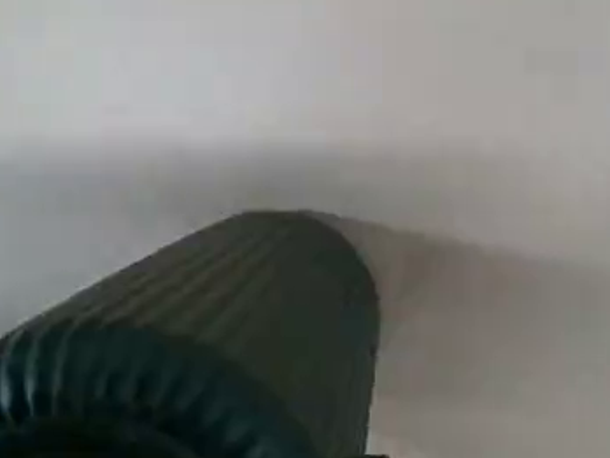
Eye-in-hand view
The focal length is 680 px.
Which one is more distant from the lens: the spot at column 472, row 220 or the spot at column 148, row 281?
spot at column 472, row 220
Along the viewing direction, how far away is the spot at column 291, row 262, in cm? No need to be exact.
24
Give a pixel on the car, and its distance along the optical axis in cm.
Not in frame.
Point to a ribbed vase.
column 197, row 400
